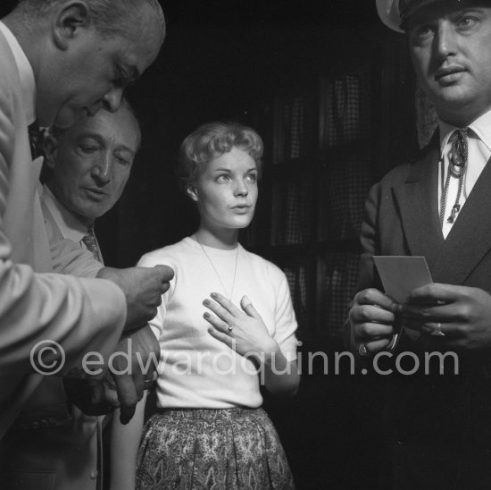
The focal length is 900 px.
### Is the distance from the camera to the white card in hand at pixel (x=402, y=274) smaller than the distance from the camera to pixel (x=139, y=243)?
yes

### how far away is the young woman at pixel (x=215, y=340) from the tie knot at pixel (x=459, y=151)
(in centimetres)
Roughly 58.4 cm.

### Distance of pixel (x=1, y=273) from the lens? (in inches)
49.9 in or so.

